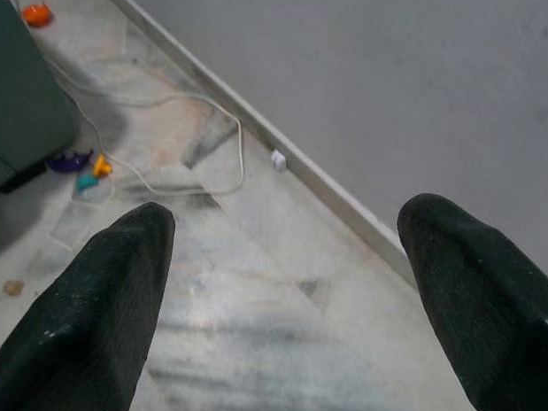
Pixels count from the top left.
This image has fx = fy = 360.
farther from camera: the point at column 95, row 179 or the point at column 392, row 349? point at column 95, row 179
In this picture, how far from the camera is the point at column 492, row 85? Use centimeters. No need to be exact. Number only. 38
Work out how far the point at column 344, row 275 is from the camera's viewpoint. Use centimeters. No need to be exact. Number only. 76
